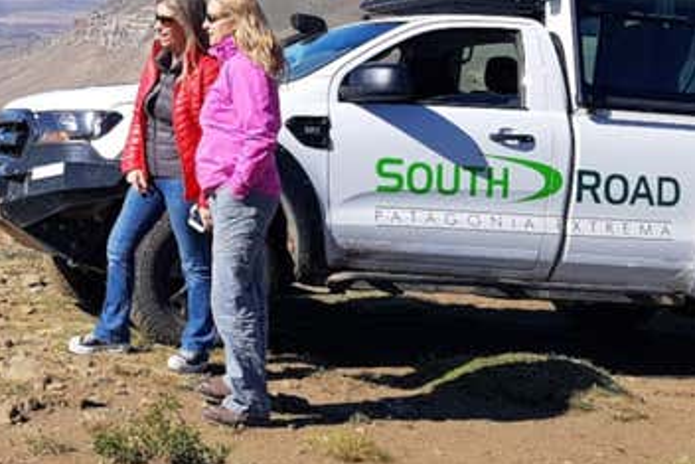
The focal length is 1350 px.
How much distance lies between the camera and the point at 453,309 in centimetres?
1060

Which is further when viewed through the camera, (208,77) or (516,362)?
(516,362)

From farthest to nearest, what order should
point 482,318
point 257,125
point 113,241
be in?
point 482,318
point 113,241
point 257,125

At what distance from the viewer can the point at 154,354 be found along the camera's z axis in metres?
7.88

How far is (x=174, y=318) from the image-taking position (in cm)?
798

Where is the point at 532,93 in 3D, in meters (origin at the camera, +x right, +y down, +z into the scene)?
(1.10, -0.83, 8.21)

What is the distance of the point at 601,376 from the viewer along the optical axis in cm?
826

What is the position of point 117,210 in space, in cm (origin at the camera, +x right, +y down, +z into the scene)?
(-139, -13, 809)

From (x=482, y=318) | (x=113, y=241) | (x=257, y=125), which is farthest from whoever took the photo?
(x=482, y=318)

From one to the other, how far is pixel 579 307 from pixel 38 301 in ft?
13.4

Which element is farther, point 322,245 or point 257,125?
point 322,245

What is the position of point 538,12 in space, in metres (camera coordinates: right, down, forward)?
(1.18, -1.36, 8.49)

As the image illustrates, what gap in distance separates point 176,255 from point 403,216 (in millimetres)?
1351

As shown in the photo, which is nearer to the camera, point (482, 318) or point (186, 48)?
point (186, 48)

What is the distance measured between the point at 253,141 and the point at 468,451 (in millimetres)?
1926

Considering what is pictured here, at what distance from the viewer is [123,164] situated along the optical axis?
743cm

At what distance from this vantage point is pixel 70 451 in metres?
6.34

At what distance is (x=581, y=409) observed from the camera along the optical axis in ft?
25.6

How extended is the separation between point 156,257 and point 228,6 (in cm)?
194

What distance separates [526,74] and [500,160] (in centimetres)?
60

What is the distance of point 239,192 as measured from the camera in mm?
6422

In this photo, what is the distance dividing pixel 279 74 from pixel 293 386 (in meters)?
2.15

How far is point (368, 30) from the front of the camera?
836 cm
